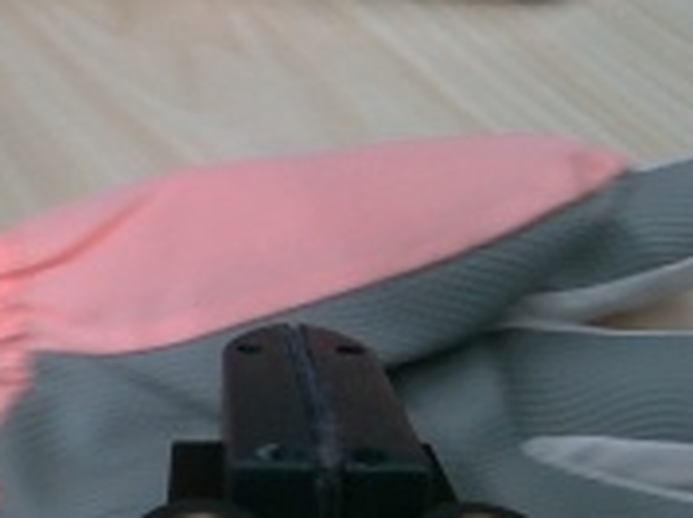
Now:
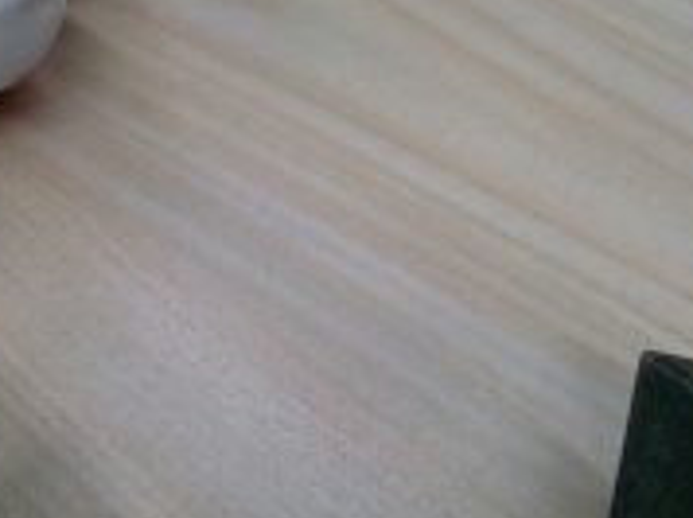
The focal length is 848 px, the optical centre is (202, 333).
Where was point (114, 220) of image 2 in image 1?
out of view
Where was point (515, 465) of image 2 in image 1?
out of view
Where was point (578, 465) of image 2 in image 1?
out of view
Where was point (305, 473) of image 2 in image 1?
out of view
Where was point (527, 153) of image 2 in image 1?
out of view
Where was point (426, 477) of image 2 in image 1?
out of view
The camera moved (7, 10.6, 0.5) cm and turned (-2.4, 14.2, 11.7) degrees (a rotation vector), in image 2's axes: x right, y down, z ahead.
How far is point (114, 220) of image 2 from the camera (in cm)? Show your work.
In image 1: out of view, so can't triangulate
Depth by eye ≈ 12.5 cm
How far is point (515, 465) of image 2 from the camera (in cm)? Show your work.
In image 1: out of view, so can't triangulate
Depth by eye ≈ 10.7 cm
